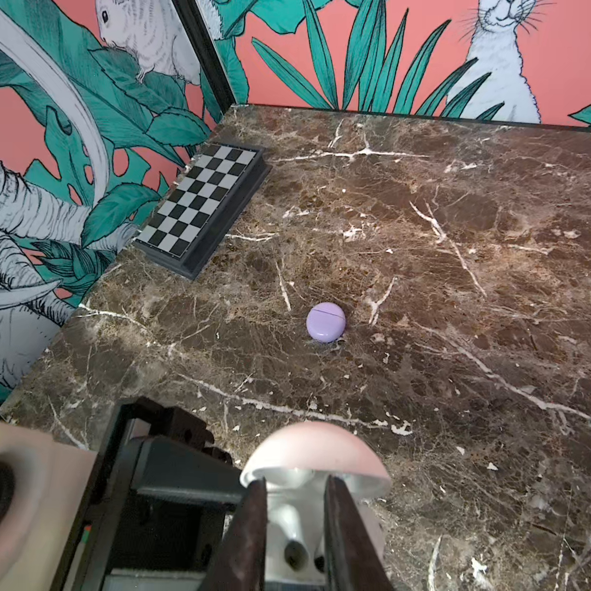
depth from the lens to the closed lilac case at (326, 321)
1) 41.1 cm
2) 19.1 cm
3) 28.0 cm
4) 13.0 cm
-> 1) 41.1 cm
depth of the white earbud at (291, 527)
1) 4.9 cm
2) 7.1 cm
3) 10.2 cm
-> 3) 10.2 cm
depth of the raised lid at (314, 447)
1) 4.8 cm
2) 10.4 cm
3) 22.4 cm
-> 2) 10.4 cm
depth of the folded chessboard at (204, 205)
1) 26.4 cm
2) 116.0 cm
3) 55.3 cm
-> 3) 55.3 cm
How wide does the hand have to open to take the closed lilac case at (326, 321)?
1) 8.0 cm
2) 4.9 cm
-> 2) 4.9 cm
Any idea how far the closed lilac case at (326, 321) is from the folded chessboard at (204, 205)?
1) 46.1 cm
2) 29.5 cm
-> 2) 29.5 cm
